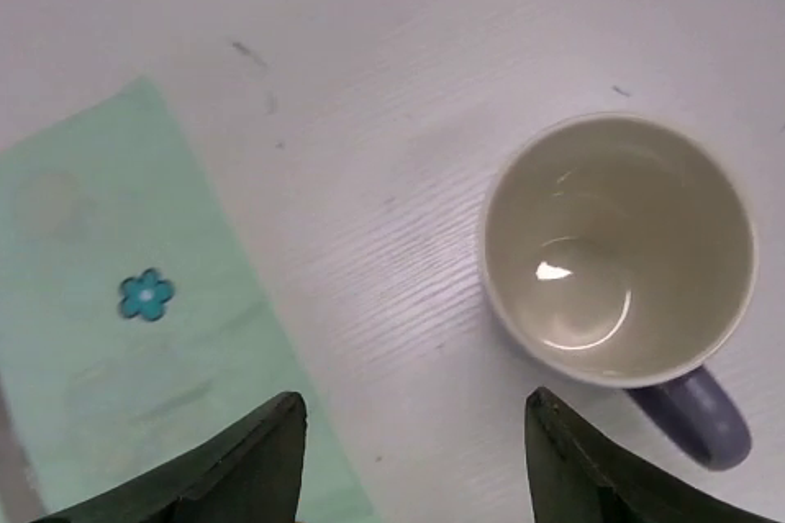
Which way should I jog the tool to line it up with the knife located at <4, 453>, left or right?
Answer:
Left.
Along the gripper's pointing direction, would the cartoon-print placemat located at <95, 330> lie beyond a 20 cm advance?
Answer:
No.
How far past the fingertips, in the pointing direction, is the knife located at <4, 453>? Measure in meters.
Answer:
0.063 m.
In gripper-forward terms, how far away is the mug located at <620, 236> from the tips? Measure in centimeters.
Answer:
10.5 cm.
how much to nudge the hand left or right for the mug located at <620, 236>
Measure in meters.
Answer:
Right 0.077 m.
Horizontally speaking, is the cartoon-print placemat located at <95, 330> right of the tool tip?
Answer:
No.
